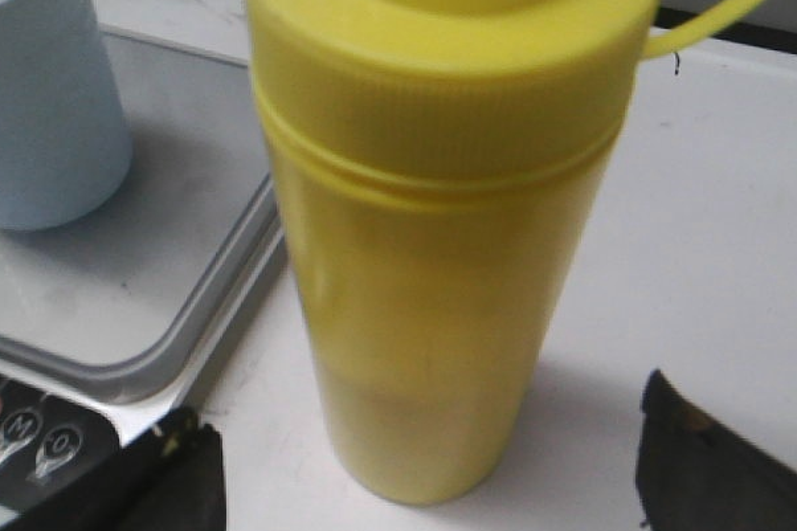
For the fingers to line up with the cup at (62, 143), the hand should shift 11 cm left.
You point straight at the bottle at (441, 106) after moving 0 cm right and 6 cm up.
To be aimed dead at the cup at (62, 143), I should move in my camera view up.
